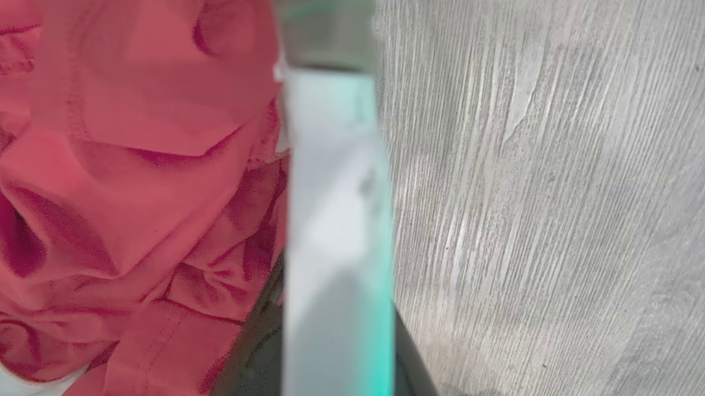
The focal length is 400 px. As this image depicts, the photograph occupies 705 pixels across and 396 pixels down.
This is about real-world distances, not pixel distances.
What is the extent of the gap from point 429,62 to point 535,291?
7.40 inches

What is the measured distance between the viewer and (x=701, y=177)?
268mm

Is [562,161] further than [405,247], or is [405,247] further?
[405,247]

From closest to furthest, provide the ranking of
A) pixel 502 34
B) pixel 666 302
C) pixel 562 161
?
1. pixel 502 34
2. pixel 562 161
3. pixel 666 302

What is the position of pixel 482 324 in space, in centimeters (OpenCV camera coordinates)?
(10.2, 9.9, 32.9)

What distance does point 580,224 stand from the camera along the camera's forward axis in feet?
0.95

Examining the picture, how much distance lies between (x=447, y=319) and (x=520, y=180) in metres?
0.12

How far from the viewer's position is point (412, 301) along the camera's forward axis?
12.86 inches

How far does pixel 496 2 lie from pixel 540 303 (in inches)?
8.57

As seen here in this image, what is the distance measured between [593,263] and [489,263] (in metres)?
0.07

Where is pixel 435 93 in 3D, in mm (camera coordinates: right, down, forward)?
(53, -68, 263)

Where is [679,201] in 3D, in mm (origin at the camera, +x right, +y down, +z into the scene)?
(214, 2, 276)

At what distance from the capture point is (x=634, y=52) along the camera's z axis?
9.56 inches

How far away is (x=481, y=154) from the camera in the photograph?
0.28 metres

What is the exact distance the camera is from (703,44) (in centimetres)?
23.8

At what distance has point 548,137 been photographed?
267 mm

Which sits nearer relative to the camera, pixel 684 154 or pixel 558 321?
pixel 684 154

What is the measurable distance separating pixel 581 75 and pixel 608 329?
0.643ft

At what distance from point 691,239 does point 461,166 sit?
0.16m

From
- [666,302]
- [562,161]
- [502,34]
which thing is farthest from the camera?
[666,302]

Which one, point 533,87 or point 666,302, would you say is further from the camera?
point 666,302

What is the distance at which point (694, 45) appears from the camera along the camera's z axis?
0.783ft

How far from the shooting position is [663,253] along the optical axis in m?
0.29
